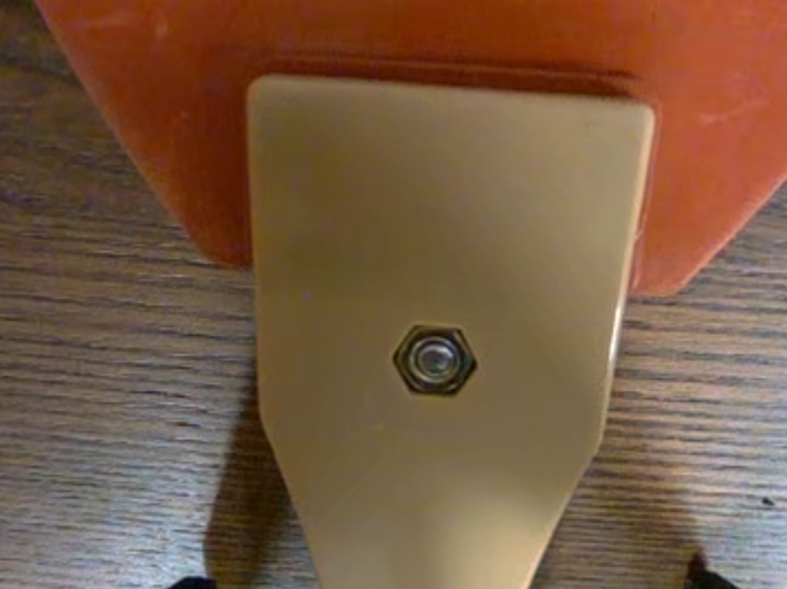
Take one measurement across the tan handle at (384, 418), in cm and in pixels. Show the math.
Actual size ≈ 3.2 cm
Edges: (260, 410), (600, 433)
Size in the image = √((600 - 260)² + (433 - 410)²) = 341 px
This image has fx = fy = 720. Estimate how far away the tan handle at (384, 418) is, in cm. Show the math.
Distance from the camera = focal length · actual size / size in the image = 720 · 3.2 / 341 = 6.8 cm
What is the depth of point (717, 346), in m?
0.08
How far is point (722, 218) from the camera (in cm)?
6.5
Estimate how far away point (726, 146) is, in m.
0.06
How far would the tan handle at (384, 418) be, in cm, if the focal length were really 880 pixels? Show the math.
Distance from the camera = focal length · actual size / size in the image = 880 · 3.2 / 341 = 8.3 cm
